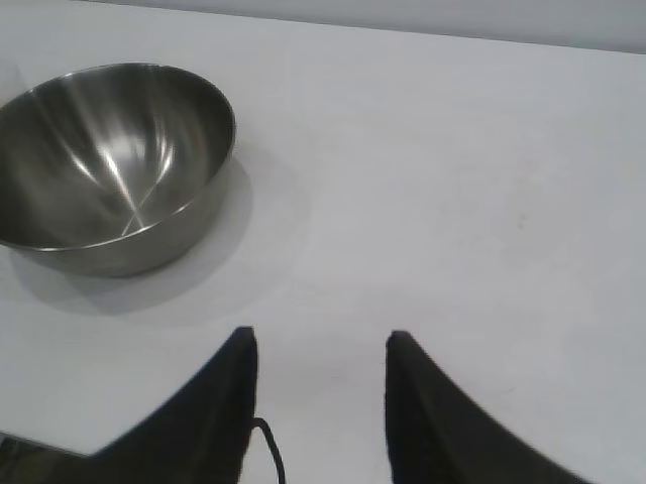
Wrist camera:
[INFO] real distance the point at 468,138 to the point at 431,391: 444 millimetres
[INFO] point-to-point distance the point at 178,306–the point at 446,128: 306 millimetres
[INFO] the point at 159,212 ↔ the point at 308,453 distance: 255 millimetres
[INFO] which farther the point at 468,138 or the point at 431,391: the point at 468,138
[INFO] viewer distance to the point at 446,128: 514 millimetres
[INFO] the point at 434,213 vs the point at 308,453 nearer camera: the point at 308,453
